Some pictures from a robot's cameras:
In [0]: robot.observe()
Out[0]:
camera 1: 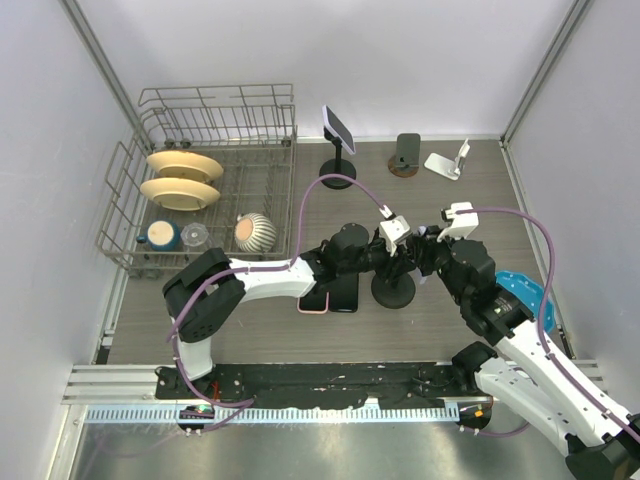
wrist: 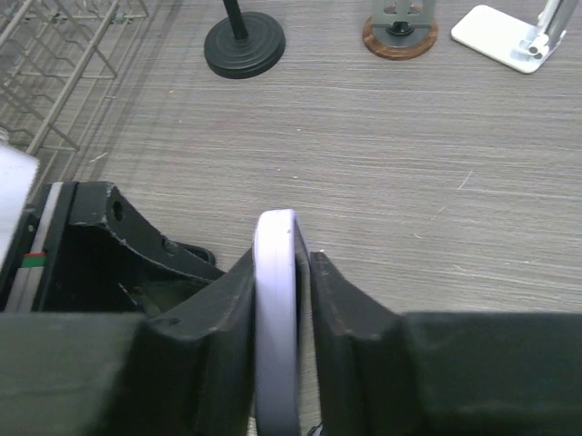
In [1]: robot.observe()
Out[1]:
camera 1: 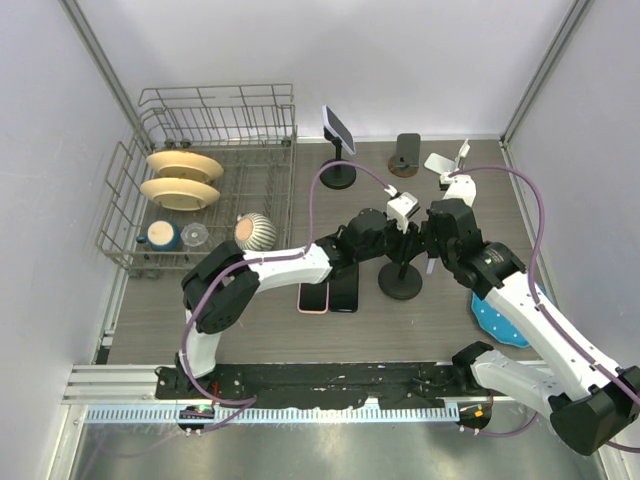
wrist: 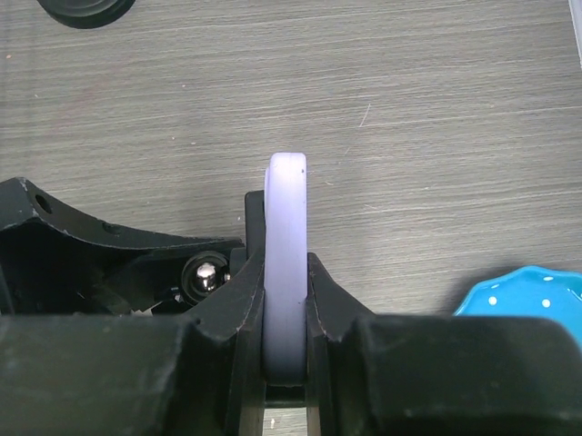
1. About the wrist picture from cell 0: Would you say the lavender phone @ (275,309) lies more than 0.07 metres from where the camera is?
yep
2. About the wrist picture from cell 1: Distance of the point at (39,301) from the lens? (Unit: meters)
0.112 metres.
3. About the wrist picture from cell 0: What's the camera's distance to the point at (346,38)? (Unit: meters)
It's 0.468 metres away.
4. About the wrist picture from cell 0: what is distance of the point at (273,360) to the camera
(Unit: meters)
About 0.102 metres from the camera.
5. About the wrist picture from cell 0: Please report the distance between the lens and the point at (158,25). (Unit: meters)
Around 0.531 metres.
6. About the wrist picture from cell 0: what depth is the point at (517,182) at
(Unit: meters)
0.356 metres or so.
